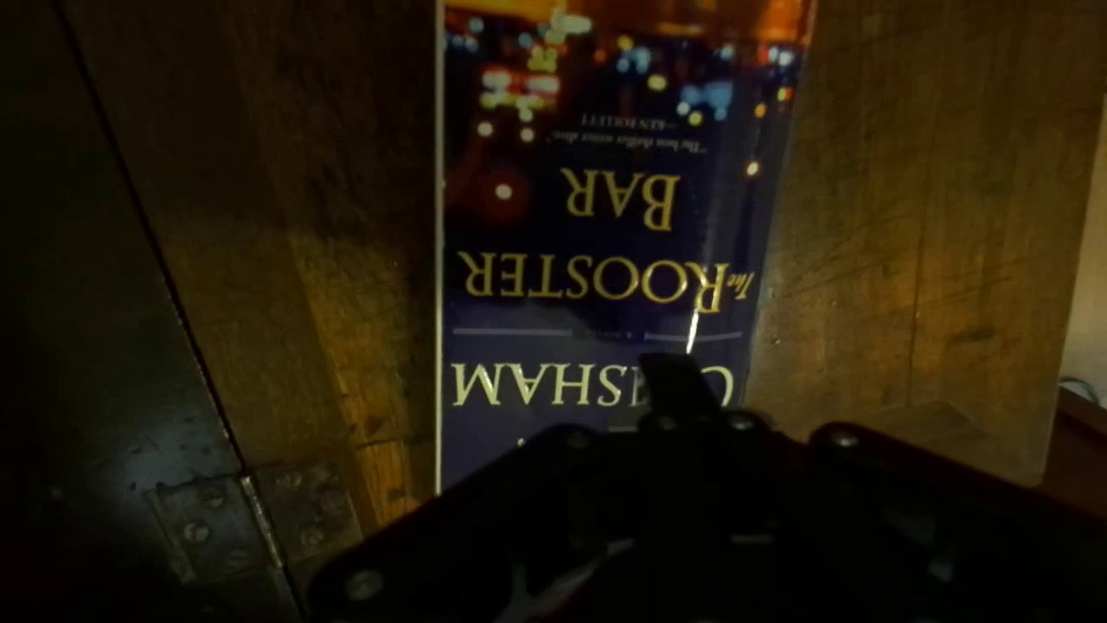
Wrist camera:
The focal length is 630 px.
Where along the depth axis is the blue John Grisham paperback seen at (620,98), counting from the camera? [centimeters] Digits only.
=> 17.2
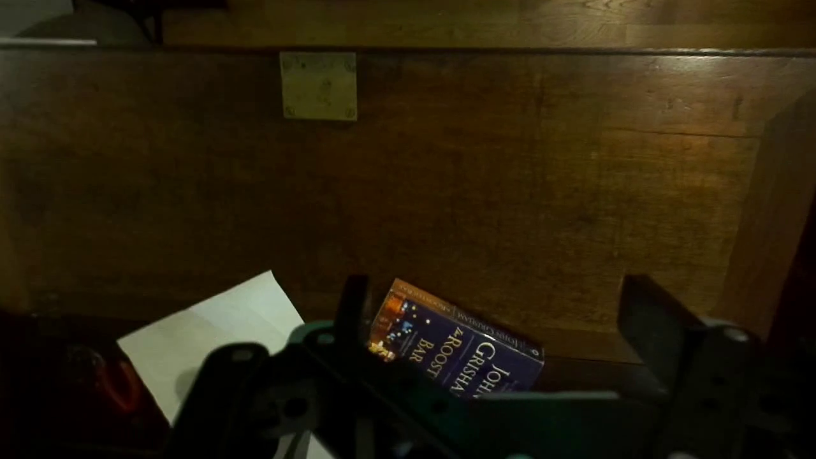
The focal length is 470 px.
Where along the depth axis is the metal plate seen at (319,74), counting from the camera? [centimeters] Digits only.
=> 47.6
